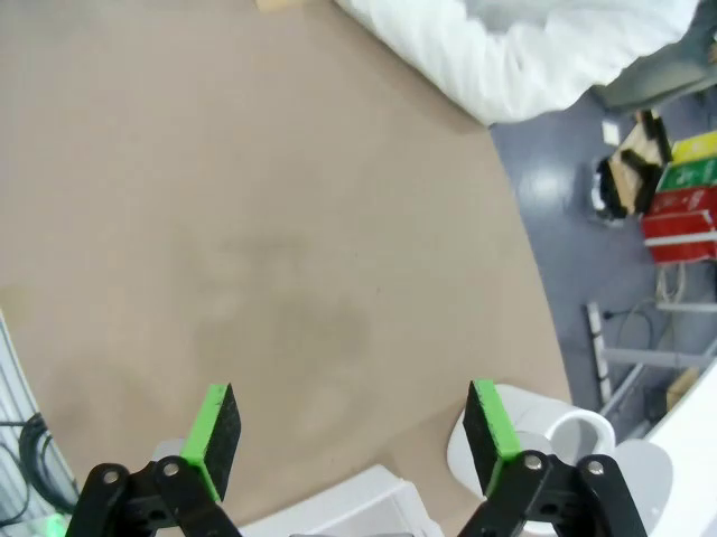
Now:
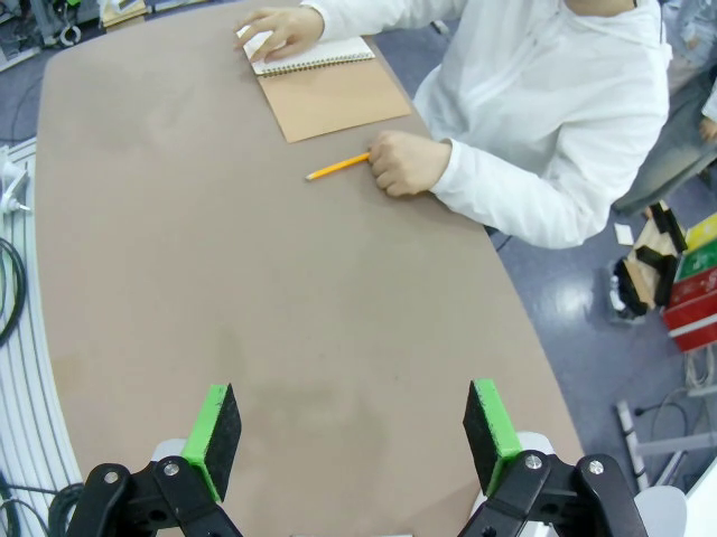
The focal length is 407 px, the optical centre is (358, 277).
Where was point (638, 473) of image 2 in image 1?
[601, 377]
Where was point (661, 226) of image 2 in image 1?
[649, 133]
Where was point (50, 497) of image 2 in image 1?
[19, 429]
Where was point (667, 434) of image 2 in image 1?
[632, 343]
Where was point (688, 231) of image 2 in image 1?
[675, 143]
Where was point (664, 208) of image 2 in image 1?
[655, 116]
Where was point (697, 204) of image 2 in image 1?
[688, 118]
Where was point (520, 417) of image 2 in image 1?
[508, 337]
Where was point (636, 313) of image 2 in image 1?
[616, 216]
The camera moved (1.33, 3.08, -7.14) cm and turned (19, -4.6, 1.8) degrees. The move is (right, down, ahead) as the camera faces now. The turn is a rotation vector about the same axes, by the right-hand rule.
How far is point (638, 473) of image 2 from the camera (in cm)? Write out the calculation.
In image 1: (601, 377)
Lens distortion: too large to triangulate
Depth ≈ 137.3 cm
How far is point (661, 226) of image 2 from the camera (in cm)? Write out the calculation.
In image 1: (649, 133)
Lens distortion: too large to triangulate
Depth ≈ 190.7 cm
